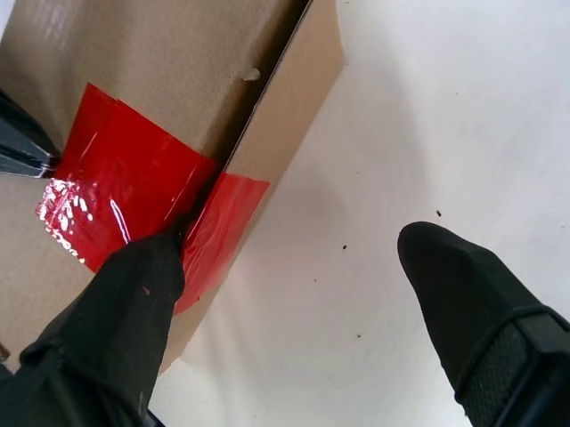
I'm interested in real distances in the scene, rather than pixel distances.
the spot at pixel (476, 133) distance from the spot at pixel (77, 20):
134 millimeters.
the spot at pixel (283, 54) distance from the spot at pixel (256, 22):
10 millimeters.
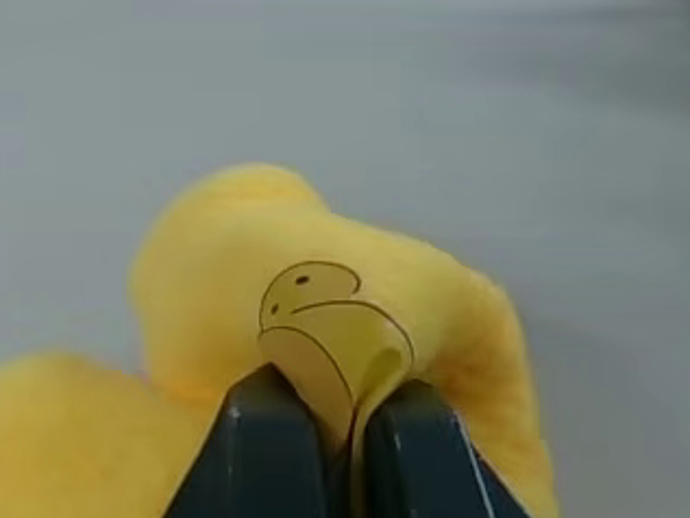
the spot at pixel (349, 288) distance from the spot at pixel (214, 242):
26 millimeters.
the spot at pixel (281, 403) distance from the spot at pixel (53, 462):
46 millimeters.
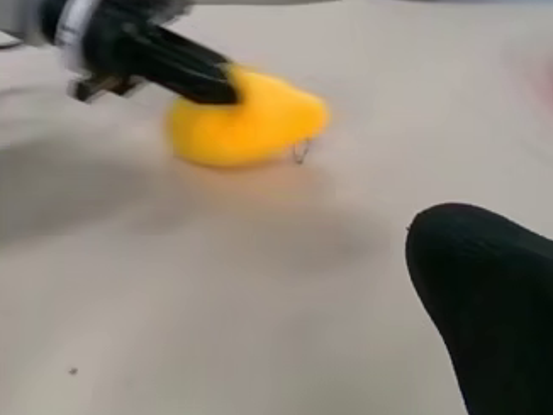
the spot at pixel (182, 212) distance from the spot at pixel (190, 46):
99 millimeters.
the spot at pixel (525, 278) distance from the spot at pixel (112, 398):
213 millimeters.
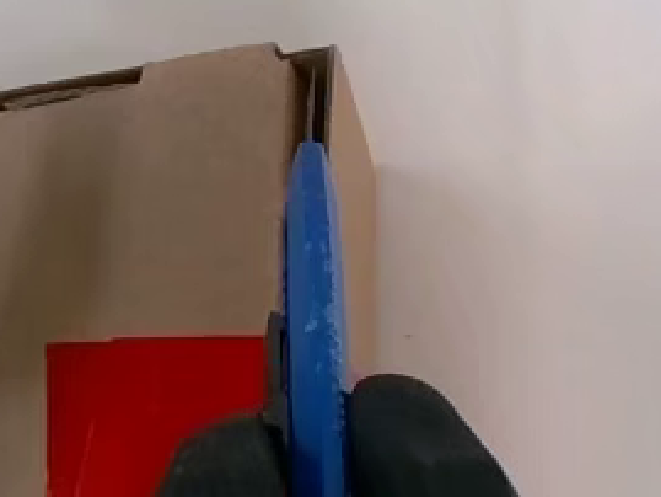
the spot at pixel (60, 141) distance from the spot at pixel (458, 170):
90 millimeters.
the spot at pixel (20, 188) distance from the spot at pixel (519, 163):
108 millimeters.
